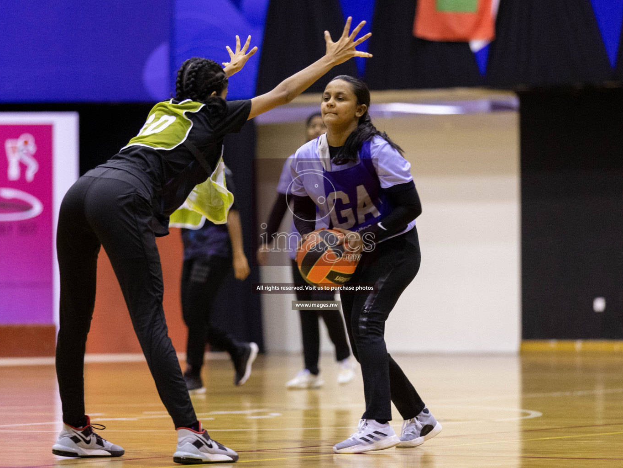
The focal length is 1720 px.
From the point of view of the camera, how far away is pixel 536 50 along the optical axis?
19479 millimetres

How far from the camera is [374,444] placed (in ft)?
25.3

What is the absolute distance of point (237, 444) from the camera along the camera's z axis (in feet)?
27.2

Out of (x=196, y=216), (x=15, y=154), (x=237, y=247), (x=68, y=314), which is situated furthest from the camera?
(x=15, y=154)

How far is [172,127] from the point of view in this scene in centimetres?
722

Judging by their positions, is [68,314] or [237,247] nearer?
[68,314]

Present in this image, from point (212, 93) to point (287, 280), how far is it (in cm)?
1604

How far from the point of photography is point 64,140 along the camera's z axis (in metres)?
19.2

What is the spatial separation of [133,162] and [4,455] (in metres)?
1.45

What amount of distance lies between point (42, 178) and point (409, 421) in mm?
11499

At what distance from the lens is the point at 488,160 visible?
72.6 feet

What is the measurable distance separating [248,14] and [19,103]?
9.82 ft

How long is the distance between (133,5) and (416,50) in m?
3.35

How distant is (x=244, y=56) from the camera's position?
28.0ft

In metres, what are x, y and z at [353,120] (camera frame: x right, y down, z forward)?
(0.20, -0.54, 8.21)

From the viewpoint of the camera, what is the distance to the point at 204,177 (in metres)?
7.50

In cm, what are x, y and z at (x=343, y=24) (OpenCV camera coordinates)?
(38, -243, 2006)

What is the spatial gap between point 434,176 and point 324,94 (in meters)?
14.2

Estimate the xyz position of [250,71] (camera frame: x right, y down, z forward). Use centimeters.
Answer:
(-73, -194, 2060)

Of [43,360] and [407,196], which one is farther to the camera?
[43,360]

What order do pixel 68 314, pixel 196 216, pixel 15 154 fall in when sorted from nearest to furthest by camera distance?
pixel 68 314
pixel 196 216
pixel 15 154

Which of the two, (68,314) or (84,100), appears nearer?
(68,314)

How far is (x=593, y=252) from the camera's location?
21727 mm
